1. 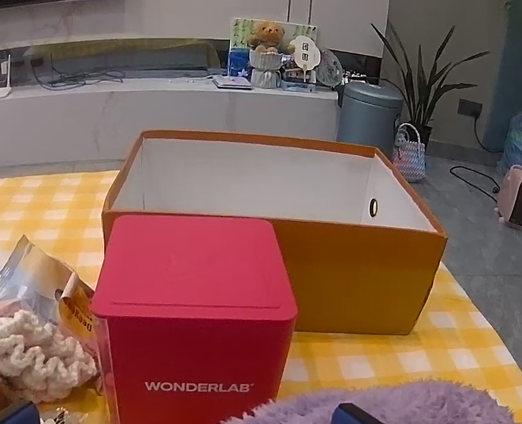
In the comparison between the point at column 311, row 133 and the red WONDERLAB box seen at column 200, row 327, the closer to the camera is the red WONDERLAB box seen at column 200, row 327.
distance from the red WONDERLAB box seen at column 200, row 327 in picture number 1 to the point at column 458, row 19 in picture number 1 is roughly 230 cm
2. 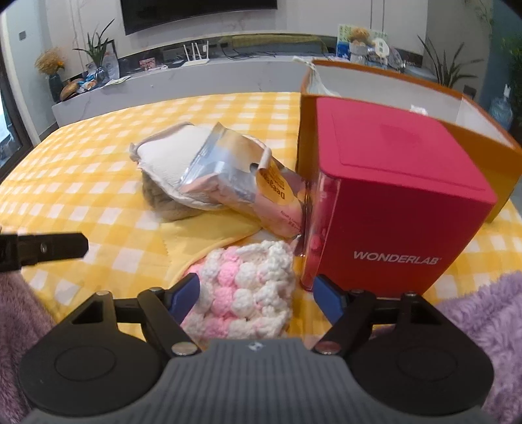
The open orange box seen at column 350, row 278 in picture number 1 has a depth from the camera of 37 cm.
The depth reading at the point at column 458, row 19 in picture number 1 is 198 cm.
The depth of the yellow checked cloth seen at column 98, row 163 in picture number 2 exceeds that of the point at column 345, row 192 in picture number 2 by 24 cm.
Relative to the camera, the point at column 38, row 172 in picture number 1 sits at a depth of 166 cm.
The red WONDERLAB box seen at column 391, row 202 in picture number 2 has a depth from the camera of 11 cm.
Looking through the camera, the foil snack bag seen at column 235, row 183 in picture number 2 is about 18 cm away.
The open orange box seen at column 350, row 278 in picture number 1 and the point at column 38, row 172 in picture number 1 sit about 162 cm from each other.
